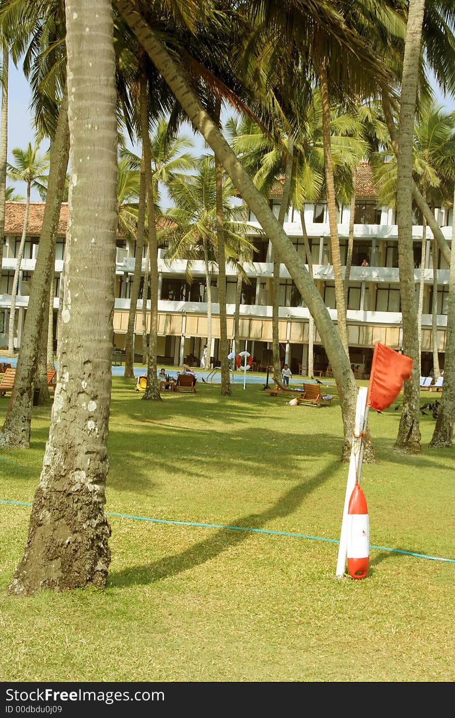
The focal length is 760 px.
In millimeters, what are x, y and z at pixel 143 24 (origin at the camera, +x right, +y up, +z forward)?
(-1262, 5034, 11391)

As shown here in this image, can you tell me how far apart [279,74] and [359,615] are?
1247cm

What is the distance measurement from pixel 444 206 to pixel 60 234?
85.0 ft

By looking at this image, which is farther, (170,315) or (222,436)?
(170,315)

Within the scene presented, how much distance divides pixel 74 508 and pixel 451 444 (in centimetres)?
1276

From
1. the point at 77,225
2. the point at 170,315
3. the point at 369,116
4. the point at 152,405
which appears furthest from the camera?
the point at 170,315

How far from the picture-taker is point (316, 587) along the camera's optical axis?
645cm

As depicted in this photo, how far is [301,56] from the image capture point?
48.1ft

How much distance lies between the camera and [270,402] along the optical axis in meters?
26.7

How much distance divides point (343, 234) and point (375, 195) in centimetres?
399

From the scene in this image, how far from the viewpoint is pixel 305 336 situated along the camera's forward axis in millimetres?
50062

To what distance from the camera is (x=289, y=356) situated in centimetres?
5259

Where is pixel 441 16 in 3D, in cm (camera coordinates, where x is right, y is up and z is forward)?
(470, 752, 1664)

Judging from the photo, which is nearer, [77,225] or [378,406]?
[77,225]

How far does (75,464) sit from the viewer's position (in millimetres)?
5672

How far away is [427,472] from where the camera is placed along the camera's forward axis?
1319 cm

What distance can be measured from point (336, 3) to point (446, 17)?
11.6 feet

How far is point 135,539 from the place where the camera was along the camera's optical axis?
7590 mm

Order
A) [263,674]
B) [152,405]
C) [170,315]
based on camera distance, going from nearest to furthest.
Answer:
[263,674]
[152,405]
[170,315]

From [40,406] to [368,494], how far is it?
414 inches

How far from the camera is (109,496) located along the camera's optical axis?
9.47 meters

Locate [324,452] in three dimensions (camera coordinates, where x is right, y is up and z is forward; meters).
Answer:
(1.91, -1.84, 14.96)
